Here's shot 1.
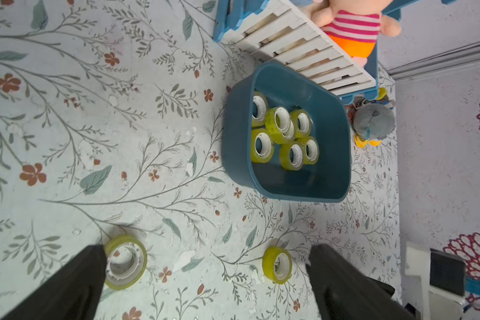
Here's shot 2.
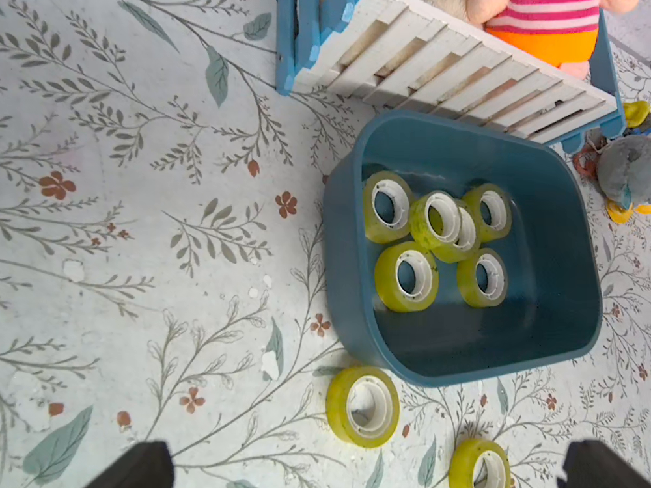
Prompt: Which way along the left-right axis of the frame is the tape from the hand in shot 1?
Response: Left

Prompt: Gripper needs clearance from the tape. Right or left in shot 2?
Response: Left

